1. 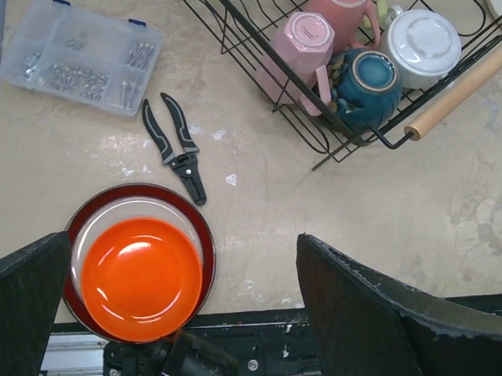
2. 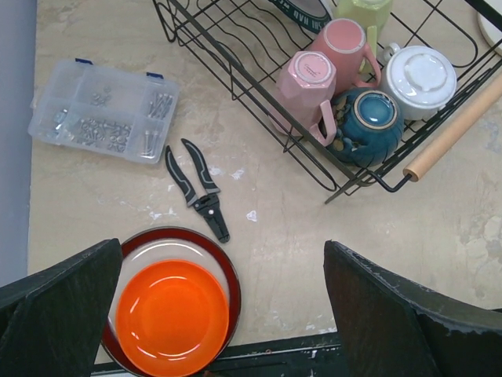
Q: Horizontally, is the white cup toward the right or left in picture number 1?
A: Right
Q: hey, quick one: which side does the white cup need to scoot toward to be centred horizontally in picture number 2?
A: Left
